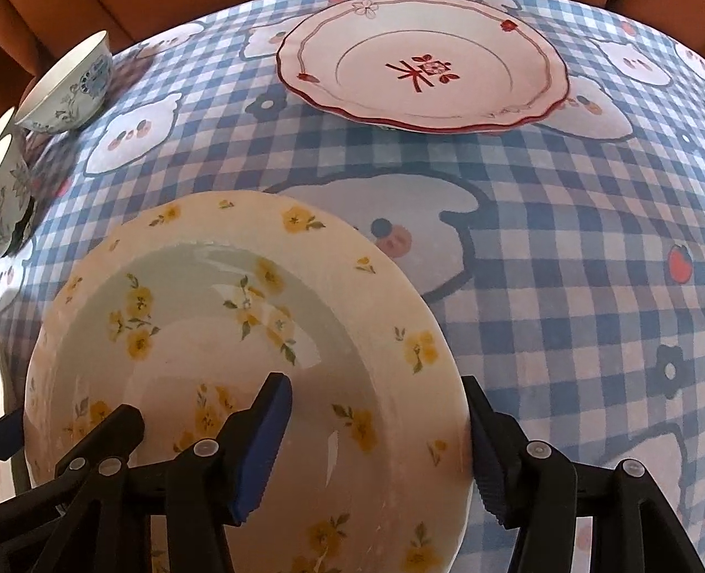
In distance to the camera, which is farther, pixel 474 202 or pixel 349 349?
pixel 474 202

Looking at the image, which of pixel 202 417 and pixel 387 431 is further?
pixel 202 417

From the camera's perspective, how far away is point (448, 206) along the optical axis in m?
0.16

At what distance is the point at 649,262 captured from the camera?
13.3cm

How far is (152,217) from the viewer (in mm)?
132

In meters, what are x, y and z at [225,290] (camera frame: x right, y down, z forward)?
(-0.051, 0.002, 0.131)

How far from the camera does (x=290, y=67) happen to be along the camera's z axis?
0.536 ft

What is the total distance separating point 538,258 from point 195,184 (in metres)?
0.19

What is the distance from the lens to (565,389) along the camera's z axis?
12.0cm

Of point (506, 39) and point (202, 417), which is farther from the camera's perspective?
point (506, 39)

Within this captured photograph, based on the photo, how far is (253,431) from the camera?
0.268 ft

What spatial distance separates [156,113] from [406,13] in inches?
8.29

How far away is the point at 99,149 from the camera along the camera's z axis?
219mm

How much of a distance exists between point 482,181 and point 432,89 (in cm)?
7.1

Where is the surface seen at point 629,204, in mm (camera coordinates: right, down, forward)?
(160, -49, 146)

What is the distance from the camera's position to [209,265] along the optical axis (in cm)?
12.7

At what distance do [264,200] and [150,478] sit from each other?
0.10 metres

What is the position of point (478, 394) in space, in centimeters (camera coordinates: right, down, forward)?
(3.8, 3.3, 9.5)

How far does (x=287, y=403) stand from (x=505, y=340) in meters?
0.09

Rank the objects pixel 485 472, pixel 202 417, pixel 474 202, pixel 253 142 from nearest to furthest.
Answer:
pixel 485 472 < pixel 202 417 < pixel 474 202 < pixel 253 142

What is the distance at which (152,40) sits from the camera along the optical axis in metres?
0.29

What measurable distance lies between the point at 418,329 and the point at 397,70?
0.18 meters

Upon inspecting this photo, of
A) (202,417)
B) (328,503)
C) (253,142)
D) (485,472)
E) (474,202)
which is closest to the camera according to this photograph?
(485,472)
